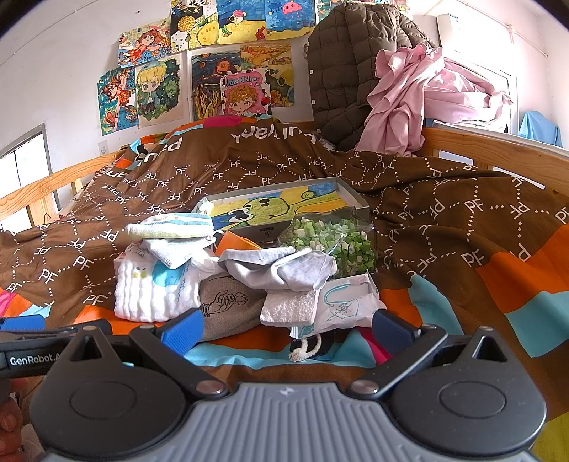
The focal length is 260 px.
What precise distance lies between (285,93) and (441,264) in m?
1.236

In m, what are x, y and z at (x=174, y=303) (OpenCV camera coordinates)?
(-0.130, 0.065, 0.279)

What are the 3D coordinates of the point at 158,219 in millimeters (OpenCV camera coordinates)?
(-188, -39, 348)

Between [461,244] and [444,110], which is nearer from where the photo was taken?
[461,244]

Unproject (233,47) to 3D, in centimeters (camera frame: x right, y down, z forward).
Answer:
(-28.4, -102.5, 105.0)

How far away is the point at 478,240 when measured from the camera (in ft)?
0.856

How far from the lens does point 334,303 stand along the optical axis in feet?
0.842

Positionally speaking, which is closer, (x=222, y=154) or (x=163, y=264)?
(x=163, y=264)

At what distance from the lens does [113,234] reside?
46.1cm

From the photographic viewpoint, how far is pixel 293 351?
240 mm

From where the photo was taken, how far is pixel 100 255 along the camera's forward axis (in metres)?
0.405

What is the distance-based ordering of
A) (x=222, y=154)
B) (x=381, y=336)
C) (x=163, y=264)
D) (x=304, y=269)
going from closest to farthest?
(x=381, y=336) → (x=304, y=269) → (x=163, y=264) → (x=222, y=154)

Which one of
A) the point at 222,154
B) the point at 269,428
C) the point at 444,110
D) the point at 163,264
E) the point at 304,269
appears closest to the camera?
the point at 269,428

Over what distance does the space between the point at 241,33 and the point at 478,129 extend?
1221 mm

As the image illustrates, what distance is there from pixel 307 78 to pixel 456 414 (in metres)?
1.463

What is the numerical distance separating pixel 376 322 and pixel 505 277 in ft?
0.700

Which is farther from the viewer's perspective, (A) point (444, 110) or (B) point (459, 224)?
(A) point (444, 110)

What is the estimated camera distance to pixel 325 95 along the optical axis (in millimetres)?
935

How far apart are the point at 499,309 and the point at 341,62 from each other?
97.3 cm

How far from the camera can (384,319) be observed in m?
0.115

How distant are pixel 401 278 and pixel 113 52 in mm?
1705

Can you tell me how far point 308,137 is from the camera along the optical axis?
2.676 feet

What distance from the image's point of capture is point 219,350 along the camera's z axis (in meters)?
0.262
